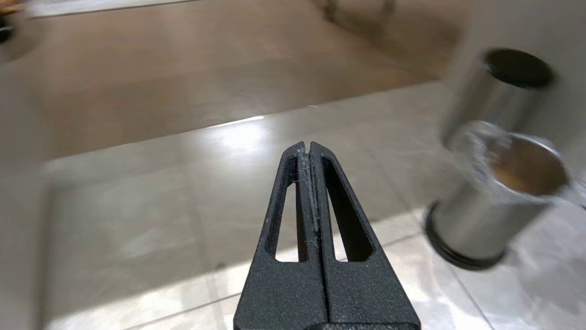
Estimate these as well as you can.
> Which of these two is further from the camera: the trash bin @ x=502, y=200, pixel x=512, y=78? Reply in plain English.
That's pixel x=512, y=78.
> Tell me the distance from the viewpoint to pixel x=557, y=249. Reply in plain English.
Its depth is about 102.9 cm.
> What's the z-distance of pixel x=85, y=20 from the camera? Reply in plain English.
Close to 177.5 cm.
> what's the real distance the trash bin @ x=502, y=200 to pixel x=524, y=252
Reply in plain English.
approx 39.1 cm
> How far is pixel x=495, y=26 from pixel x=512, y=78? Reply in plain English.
About 34.6 cm, straight-line.
